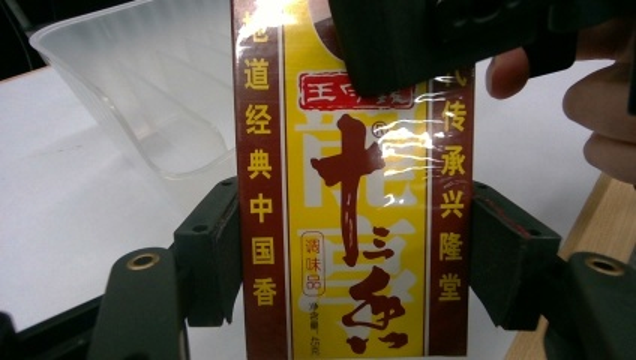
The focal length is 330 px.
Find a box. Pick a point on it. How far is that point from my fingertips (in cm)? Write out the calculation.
Where the fingertips would meet: at (345, 201), depth ≈ 11.4 cm
Box: at (354, 164), depth ≈ 7.5 cm
Ahead = object depth - fingertip depth = 7.5 - 11.4 = -3.9 cm
Right of the fingertips ≈ -0.1 cm
Down from the fingertips ≈ -1.1 cm
Distance = √(ahead² + right² + down²) = √((-3.9)² + (-0.1)² + (-1.1)²) = 4.1 cm
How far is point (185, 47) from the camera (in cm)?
26.1
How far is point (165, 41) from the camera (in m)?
0.251
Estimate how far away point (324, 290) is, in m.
0.078
